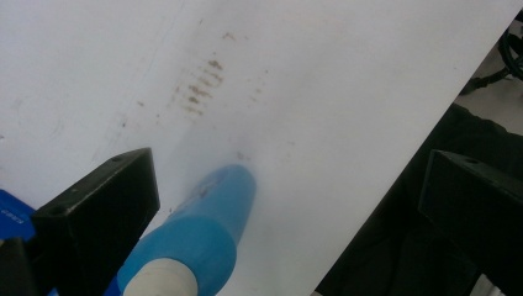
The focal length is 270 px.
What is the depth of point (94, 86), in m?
0.30
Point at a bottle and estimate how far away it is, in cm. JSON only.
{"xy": [180, 262], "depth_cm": 13.1}
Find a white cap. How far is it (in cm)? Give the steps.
Pixel: (164, 279)
Edges: (135, 276), (194, 276)
Size in pixels = 194 - 135 = 59 px
True size ≈ 2.6 cm
Distance = focal length * true size / size in pixels = 270 * 2.6 / 59 = 11.9 cm
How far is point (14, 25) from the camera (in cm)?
29.6
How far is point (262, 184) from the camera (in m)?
0.31
